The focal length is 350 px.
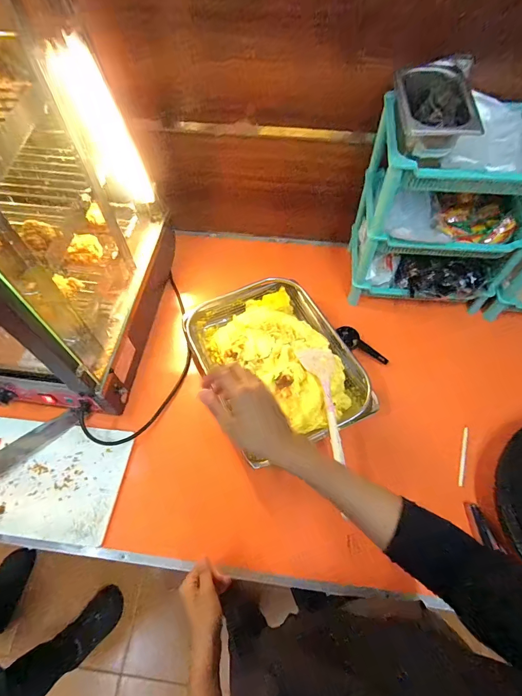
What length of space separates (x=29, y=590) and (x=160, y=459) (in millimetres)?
1196

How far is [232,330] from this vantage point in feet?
2.429

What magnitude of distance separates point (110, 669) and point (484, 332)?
5.185ft

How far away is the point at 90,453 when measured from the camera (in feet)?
2.116

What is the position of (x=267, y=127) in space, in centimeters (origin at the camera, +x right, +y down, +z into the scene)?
(1.5, -46.9, 82.5)

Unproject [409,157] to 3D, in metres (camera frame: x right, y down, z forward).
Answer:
(0.229, -0.287, 0.580)

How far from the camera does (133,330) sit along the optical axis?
70.4 centimetres

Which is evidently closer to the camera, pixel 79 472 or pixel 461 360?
pixel 79 472

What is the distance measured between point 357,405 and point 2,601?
4.931 feet

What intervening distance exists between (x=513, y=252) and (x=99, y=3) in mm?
837

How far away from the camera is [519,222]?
68.4 cm

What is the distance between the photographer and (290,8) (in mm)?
632

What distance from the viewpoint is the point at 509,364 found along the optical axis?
2.691 ft

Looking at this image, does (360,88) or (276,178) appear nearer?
(360,88)

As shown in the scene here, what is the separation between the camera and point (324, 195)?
89.5cm

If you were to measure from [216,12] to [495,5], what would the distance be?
43.2 cm

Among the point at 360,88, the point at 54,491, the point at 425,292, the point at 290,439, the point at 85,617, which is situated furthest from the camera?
the point at 85,617

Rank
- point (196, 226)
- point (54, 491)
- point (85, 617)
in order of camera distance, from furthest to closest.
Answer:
point (85, 617) > point (196, 226) > point (54, 491)

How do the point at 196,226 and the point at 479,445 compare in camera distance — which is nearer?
the point at 479,445

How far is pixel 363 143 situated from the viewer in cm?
76.2

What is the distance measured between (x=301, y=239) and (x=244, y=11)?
45.2 centimetres

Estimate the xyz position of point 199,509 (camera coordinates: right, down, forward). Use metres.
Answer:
(-0.115, 0.307, 0.624)

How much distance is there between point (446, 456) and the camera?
0.648 metres
